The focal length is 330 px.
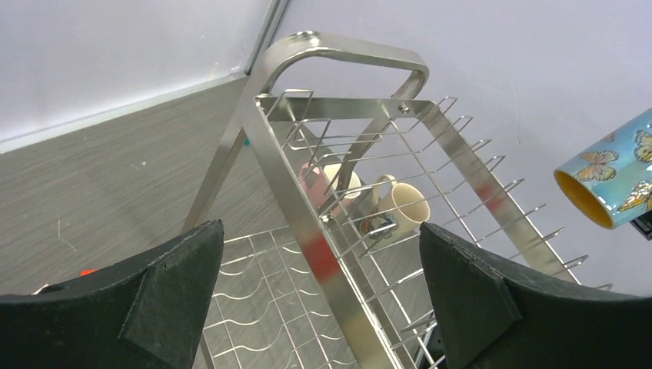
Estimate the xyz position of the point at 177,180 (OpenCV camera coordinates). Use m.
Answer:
(-0.266, -0.011, 0.594)

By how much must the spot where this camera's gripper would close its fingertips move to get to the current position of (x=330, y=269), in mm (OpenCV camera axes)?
(6, 32, 52)

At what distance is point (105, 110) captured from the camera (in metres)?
0.610

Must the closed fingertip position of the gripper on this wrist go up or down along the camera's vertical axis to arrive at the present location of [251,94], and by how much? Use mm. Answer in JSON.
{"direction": "up", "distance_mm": 88}

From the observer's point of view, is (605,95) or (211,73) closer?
(605,95)

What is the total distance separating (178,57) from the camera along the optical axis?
667mm

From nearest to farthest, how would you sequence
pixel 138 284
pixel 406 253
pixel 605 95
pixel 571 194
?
pixel 138 284 < pixel 571 194 < pixel 605 95 < pixel 406 253

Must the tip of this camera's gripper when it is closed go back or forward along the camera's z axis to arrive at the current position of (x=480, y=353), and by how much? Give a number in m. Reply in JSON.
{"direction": "back", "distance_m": 0.059}

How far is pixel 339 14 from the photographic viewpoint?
2.375 ft

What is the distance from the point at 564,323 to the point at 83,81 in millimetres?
679

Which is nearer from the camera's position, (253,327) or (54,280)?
(54,280)

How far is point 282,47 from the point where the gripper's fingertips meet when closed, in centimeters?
15.3

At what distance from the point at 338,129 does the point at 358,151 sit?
1.364 feet

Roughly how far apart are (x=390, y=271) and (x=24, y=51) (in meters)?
0.707

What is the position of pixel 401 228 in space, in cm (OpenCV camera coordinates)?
(14.8, 8.2, 64.7)

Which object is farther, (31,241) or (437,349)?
(437,349)

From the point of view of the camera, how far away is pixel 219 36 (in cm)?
71.4

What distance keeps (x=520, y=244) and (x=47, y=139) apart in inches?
26.96

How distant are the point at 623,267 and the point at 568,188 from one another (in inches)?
16.81

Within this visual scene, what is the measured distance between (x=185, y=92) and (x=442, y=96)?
55.4 centimetres

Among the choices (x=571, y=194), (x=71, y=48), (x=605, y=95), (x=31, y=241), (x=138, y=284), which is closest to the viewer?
(x=138, y=284)

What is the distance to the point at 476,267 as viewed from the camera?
0.093 metres

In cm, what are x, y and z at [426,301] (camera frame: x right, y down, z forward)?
(21.8, 24.9, 71.6)

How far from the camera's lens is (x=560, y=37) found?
1.796ft

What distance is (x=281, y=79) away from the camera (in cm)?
87.9

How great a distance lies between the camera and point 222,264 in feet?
1.796

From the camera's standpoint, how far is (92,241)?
18.53 inches
